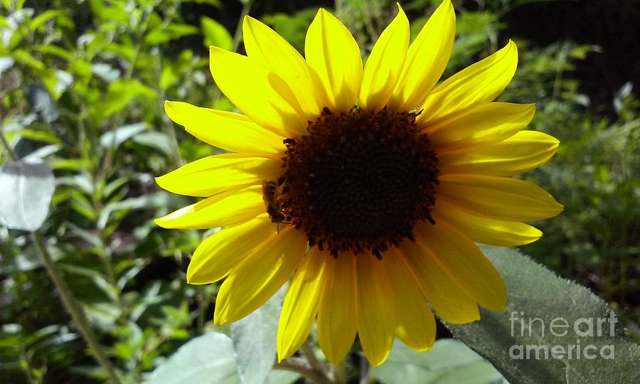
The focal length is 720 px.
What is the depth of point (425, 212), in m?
0.194
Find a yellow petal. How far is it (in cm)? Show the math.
Position in the image: (220, 175)
Endpoints: (156, 182), (281, 165)
Size in the image = √((281 − 156)² + (182 − 165)²) = 126 px
True size ≈ 3.0 cm
Distance = focal length × true size / size in the image = 720 × 3.0 / 126 = 17.1 cm
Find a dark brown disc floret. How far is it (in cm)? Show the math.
Position in the image: (358, 180)
Endpoints: (280, 206), (435, 156)
Size in the image = √((435 − 280)² + (206 − 156)²) = 163 px
True size ≈ 4.4 cm
Distance = focal length × true size / size in the image = 720 × 4.4 / 163 = 19.4 cm
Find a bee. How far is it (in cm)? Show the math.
Position in the image: (272, 203)
Endpoints: (265, 180), (279, 232)
Size in the image = √((279 − 265)² + (232 − 180)²) = 54 px
True size ≈ 1.3 cm
Distance = focal length × true size / size in the image = 720 × 1.3 / 54 = 17.3 cm
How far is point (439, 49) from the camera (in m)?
0.164
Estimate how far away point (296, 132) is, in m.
0.182
